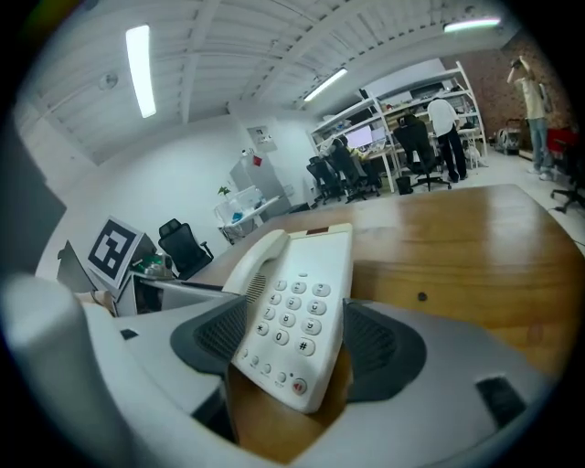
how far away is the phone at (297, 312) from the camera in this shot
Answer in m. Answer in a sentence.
From the viewpoint of this photo, the phone at (297, 312) is 0.13 m away.
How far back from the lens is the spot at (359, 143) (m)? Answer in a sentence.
The spot at (359, 143) appears at a camera distance of 2.30 m.
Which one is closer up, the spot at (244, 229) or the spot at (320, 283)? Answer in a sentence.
Looking at the spot at (244, 229) and the spot at (320, 283), what sits nearer the lens is the spot at (320, 283).
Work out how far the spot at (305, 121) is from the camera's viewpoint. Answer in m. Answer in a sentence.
From where the picture was taken, the spot at (305, 121) is about 3.24 m away.
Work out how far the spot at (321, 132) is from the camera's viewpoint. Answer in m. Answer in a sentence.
The spot at (321, 132) sits 3.31 m from the camera.
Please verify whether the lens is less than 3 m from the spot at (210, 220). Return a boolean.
True
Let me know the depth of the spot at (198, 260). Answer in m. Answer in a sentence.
Relative to the camera, the spot at (198, 260) sits at a depth of 1.67 m.
